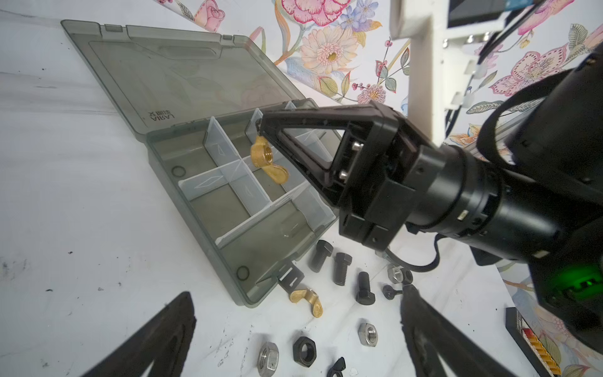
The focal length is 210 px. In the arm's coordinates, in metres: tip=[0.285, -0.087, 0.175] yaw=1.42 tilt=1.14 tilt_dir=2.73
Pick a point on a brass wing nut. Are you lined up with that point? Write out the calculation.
Brass wing nut: pixel (302, 293)
Where the gripper would land if lowered straight down: (213, 324)
Offset right in the image ≈ 0.099 m
Offset up in the image ≈ 0.031 m
Image right, in the arm's axes = (cos(yaw), sin(yaw)) = (cos(1.42), sin(1.42)) = (0.150, 0.989)
Image up, in the arm's axes = (-sin(yaw), cos(yaw)) = (-0.989, 0.150)
Move = offset right × image right + offset up × image up = 0.099 × (0.150, 0.989) + 0.031 × (-0.989, 0.150) = (-0.016, 0.103) m
Goal = tip + move = (0.285, -0.087) + (-0.016, 0.103) = (0.269, 0.016) m
Distance to move = √((-0.016)² + 0.103²) = 0.104 m
Lined up (within 0.02 m)? 0.104 ≥ 0.02, so no
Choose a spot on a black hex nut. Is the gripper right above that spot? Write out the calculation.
Black hex nut: pixel (304, 341)
Where the gripper would land if lowered straight down: (213, 324)
Offset right in the image ≈ 0.100 m
Offset up in the image ≈ -0.014 m
Image right, in the arm's axes = (cos(yaw), sin(yaw)) = (cos(1.42), sin(1.42)) = (0.150, 0.989)
Image up, in the arm's axes = (-sin(yaw), cos(yaw)) = (-0.989, 0.150)
Move = offset right × image right + offset up × image up = 0.100 × (0.150, 0.989) + (-0.014) × (-0.989, 0.150) = (0.029, 0.097) m
Goal = tip + move = (0.285, -0.087) + (0.029, 0.097) = (0.314, 0.010) m
Distance to move = √(0.029² + 0.097²) = 0.101 m
Lined up (within 0.02 m)? 0.101 ≥ 0.02, so no
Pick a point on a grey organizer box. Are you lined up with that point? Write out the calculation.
Grey organizer box: pixel (174, 77)
Where the gripper would land if lowered straight down: (213, 324)
Offset right in the image ≈ -0.123 m
Offset up in the image ≈ 0.298 m
Image right, in the arm's axes = (cos(yaw), sin(yaw)) = (cos(1.42), sin(1.42)) = (0.150, 0.989)
Image up, in the arm's axes = (-sin(yaw), cos(yaw)) = (-0.989, 0.150)
Move = offset right × image right + offset up × image up = -0.123 × (0.150, 0.989) + 0.298 × (-0.989, 0.150) = (-0.313, -0.077) m
Goal = tip + move = (0.285, -0.087) + (-0.313, -0.077) = (-0.028, -0.164) m
Distance to move = √((-0.313)² + (-0.077)²) = 0.322 m
Lined up (within 0.02 m)? 0.322 ≥ 0.02, so no
